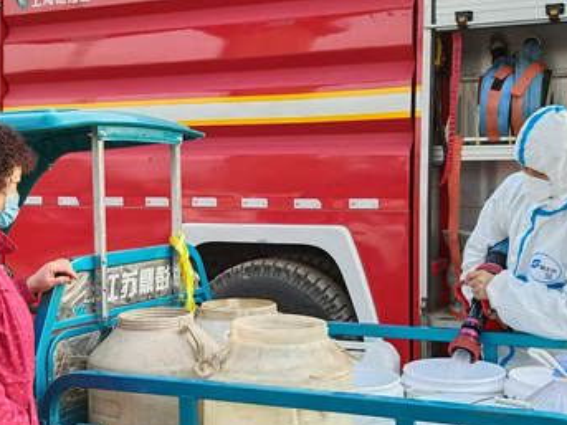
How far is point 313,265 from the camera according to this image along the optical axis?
4.58 metres

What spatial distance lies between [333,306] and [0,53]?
2581 millimetres

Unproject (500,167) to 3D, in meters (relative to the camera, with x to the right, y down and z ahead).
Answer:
(1.05, -0.22, 4.23)

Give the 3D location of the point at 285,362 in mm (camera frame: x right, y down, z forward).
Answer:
(3, 391, 2220)

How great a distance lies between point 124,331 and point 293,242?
2080mm

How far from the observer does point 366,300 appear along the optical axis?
4.26m

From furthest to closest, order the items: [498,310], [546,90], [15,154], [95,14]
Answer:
[95,14]
[546,90]
[498,310]
[15,154]

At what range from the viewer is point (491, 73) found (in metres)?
4.09

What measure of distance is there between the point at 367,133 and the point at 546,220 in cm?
145

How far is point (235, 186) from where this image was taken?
4.58 metres

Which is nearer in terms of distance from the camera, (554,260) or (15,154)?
(15,154)

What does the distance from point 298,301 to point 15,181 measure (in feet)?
8.14

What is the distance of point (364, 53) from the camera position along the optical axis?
4.27m

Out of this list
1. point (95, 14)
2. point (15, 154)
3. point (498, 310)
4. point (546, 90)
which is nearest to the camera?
point (15, 154)

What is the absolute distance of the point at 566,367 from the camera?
2.70 meters

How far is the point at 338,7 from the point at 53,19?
1.78 metres

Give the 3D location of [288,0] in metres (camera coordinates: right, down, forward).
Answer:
(0.02, -1.09, 4.47)

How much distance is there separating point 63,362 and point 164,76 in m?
2.64

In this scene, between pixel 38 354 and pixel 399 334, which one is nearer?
pixel 38 354

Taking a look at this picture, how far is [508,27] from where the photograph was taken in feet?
13.6

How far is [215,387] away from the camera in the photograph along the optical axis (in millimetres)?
2077

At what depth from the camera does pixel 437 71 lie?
13.7ft
